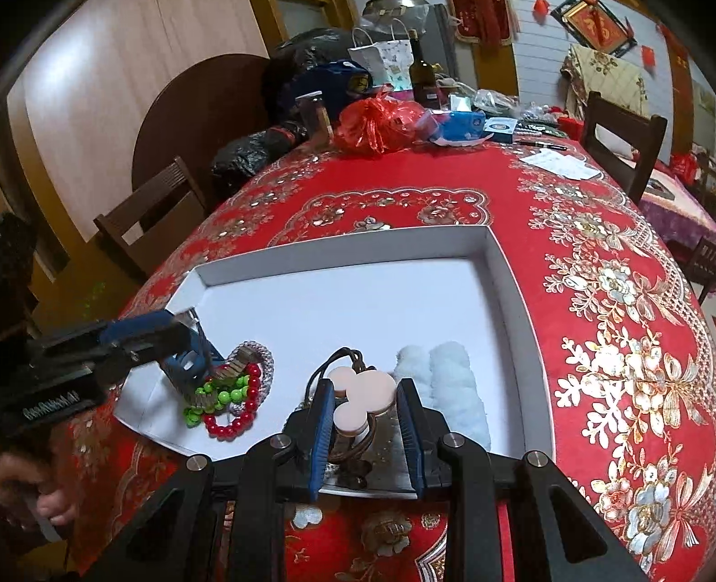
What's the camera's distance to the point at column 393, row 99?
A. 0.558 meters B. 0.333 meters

A

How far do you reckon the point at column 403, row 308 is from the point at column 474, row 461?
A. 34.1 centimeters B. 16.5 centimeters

B

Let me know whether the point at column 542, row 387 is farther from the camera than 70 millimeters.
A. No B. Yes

B

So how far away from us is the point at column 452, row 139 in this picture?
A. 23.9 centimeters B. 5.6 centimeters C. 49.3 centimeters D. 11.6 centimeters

C

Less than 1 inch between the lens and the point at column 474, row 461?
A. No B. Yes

A

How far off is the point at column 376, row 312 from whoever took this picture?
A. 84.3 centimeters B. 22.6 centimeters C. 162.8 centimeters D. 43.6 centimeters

B

